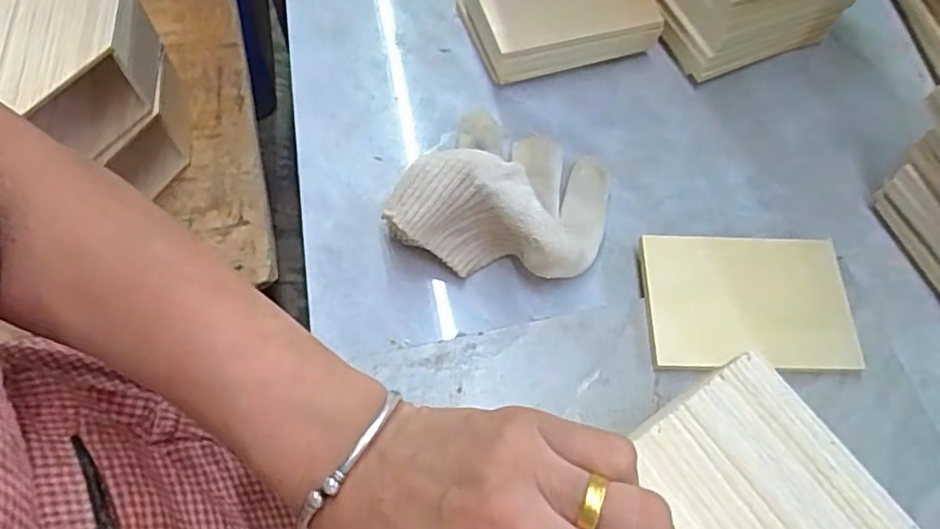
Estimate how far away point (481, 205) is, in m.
0.307
